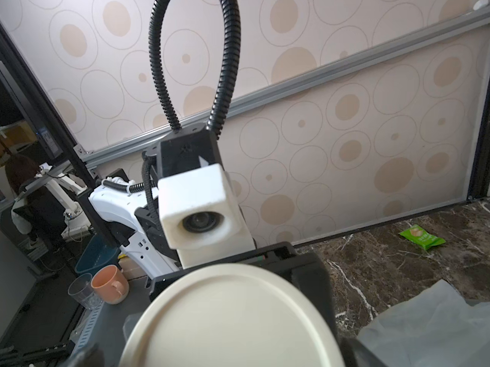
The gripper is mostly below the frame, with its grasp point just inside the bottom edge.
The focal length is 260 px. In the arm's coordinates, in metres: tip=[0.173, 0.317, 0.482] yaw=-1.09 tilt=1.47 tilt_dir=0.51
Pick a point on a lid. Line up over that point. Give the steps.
Lid: at (233, 358)
Spot straight below the gripper: (222, 354)
Gap right in the image ≈ 0.007 m
Gap up in the image ≈ -0.007 m
Image right, in the arm's axes = (cos(yaw), sin(yaw)) = (cos(-1.09), sin(-1.09)) = (0.462, -0.887)
Image up, in the arm's axes = (-sin(yaw), cos(yaw)) = (0.887, 0.462)
Move = gap right * image right + gap up * image up = 0.007 * (0.462, -0.887) + (-0.007) * (0.887, 0.462) = (-0.003, -0.009) m
New position = tip + move = (0.173, 0.317) + (-0.003, -0.009) = (0.170, 0.308) m
Distance to move = sqrt((-0.003)^2 + (-0.009)^2) = 0.009 m
Lined up before the move (within 0.02 m)? 0.009 < 0.02, so yes
